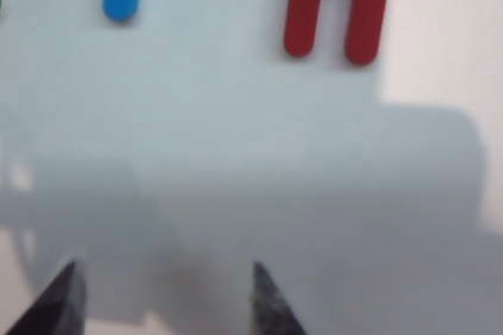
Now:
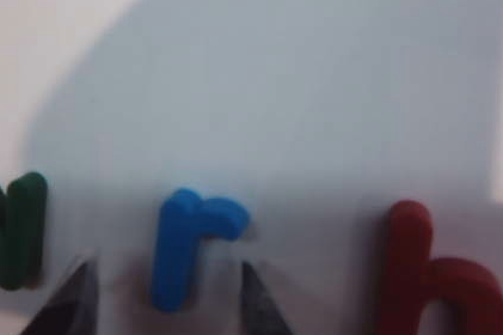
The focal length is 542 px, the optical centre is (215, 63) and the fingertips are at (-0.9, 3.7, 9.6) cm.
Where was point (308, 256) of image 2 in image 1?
out of view
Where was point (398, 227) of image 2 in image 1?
out of view
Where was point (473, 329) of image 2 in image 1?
[363, 0]
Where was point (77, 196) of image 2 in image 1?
out of view
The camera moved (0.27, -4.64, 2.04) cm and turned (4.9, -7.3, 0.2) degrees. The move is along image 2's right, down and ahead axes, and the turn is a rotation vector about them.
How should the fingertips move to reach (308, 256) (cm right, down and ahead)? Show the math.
In image 1: out of view, so can't triangulate
Estimated depth ≈ 10.0 cm
Right of the camera = (x - centre x) * depth / focal length = (308 - 215) * 10.0 / 542 = 1.7 cm
Down from the camera = (y - centre y) * depth / focal length = (256 - 63) * 10.0 / 542 = 3.6 cm
From the fingertips = (right, down, depth) - fingertips = (1.7, 3.6, 10.0) - (-0.9, 3.7, 9.6) = (2.6, -0.1, 0.4) cm
Between the fingers? maybe
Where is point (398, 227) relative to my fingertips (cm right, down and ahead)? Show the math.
In image 1: out of view, so can't triangulate
Estimated depth ≈ 8.9 cm
Right of the camera = (x - centre x) * depth / focal length = (398 - 215) * 8.9 / 542 = 3.0 cm
Down from the camera = (y - centre y) * depth / focal length = (227 - 63) * 8.9 / 542 = 2.7 cm
From the fingertips = (right, down, depth) - fingertips = (3.0, 2.7, 8.9) - (-0.9, 3.7, 9.6) = (3.9, -1.0, -0.7) cm
Between the fingers? maybe
